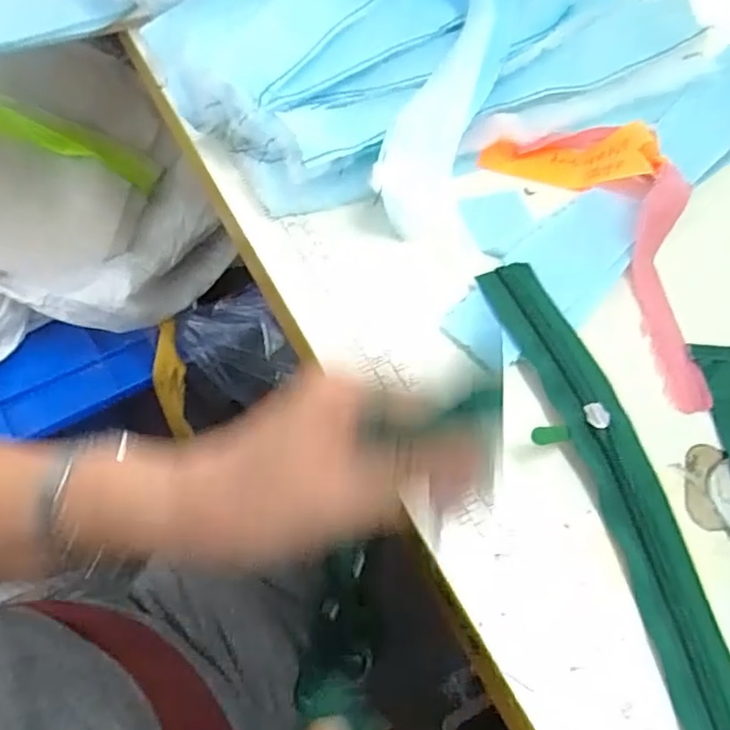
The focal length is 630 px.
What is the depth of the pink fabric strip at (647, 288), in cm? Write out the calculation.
Edges: (643, 176), (705, 412)
Real span ~ 12.7 cm
Apparent span = sqrt((705 - 643)**2 + (412 - 176)**2) = 244 px
Depth = focal length * real span / apparent span = 630 * 12.7 / 244 = 32.8 cm
